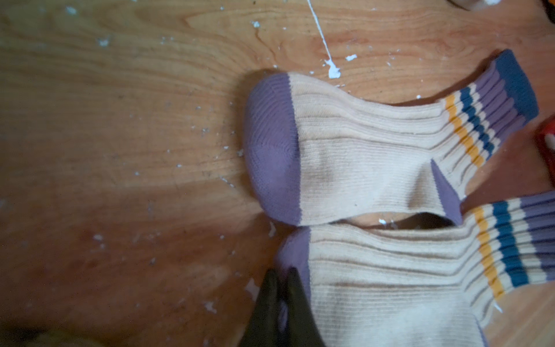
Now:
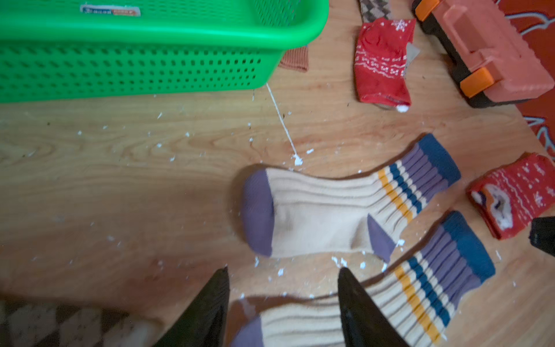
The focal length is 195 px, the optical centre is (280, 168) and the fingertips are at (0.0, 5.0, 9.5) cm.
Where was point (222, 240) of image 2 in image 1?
[213, 197]
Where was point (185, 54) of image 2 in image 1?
out of view
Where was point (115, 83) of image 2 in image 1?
out of view
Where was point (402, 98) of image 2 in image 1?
out of view
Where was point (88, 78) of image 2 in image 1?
out of view
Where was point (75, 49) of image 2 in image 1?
out of view
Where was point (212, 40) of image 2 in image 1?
out of view
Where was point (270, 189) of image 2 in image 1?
[293, 113]
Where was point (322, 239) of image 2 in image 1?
[372, 195]
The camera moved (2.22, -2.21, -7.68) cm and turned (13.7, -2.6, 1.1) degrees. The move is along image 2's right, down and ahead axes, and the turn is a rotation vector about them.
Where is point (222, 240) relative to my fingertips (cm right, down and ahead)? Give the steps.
In image 1: (213, 197)
Lens distortion: small
With the camera's turn undone = (213, 197) rotated by (-13.7, 2.6, -1.1) degrees = (220, 248)
Shift in y = 248 - 240 = 8 px, too small to triangulate
Depth ≈ 17.1 cm
Right of the camera ≈ -5.1 cm
Down from the camera ≈ 6.0 cm
From the fingertips = (right, down, depth) - fingertips = (-5.1, 6.0, 17.1) - (0.0, 5.0, 9.5) = (-5.1, 1.0, 7.6) cm
Would closing now pinch that exact spot? no
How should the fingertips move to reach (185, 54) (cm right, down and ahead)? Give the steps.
In image 1: out of view, so can't triangulate
Depth ≈ 15.0 cm
Right of the camera ≈ -7.4 cm
Down from the camera ≈ -8.2 cm
From the fingertips = (right, down, depth) - fingertips = (-7.4, -8.2, 15.0) - (0.0, 5.0, 9.5) = (-7.4, -13.2, 5.5) cm
Would closing now pinch that exact spot? no
